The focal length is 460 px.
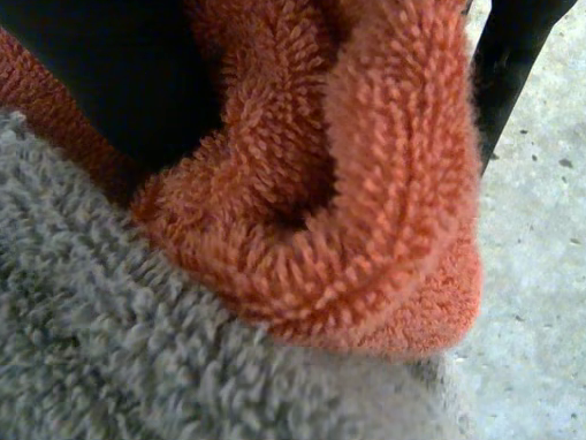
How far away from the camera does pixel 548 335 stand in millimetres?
464

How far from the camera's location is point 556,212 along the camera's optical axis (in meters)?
0.456

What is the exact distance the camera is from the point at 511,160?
0.460 metres

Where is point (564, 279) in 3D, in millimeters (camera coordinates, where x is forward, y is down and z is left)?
(459, 61, -279)

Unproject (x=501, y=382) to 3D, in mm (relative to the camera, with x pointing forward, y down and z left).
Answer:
(474, 170, -218)

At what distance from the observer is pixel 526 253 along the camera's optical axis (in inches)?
18.23

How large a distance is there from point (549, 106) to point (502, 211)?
11.8 cm

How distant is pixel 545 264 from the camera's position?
46.1 centimetres

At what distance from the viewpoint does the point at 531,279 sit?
464mm

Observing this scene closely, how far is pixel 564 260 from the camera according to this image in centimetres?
45.8

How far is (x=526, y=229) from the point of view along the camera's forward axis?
46.2 cm

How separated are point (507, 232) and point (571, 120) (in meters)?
0.132
